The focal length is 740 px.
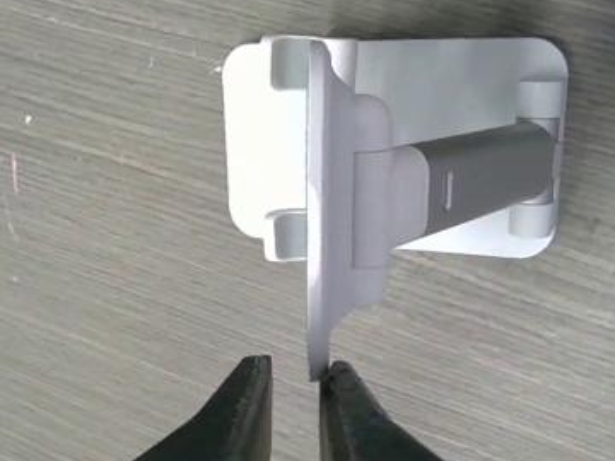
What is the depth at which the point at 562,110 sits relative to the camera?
0.216 metres

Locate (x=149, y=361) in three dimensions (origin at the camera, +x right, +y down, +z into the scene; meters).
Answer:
(-0.067, 0.056, 0.311)

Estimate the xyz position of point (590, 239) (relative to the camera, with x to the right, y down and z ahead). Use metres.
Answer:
(0.089, 0.003, 0.234)

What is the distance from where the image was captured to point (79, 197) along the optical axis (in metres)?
0.299

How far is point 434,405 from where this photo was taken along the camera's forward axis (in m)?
0.270

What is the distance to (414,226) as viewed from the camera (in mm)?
150

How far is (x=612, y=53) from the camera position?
217mm

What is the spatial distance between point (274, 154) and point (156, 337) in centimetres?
10.3

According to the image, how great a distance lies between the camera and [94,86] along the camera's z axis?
0.281m

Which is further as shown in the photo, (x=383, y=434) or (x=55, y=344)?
(x=55, y=344)

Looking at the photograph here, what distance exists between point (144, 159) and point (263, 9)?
0.074 metres

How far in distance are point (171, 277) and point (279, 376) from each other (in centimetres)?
5.8

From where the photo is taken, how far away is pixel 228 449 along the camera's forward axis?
3.68 inches

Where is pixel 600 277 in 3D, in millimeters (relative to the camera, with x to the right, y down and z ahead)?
(94, 15, 236)

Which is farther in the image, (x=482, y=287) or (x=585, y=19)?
(x=482, y=287)

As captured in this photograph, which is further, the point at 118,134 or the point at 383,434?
the point at 118,134

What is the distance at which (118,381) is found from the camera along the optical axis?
12.63 inches

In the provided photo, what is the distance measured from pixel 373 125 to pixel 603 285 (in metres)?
0.134

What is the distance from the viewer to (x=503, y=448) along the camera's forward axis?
26.5cm

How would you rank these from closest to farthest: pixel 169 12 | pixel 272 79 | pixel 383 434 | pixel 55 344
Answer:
pixel 383 434, pixel 272 79, pixel 169 12, pixel 55 344

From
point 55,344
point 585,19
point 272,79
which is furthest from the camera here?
point 55,344

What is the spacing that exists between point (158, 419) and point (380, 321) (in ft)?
0.382

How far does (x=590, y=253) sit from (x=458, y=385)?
67 mm
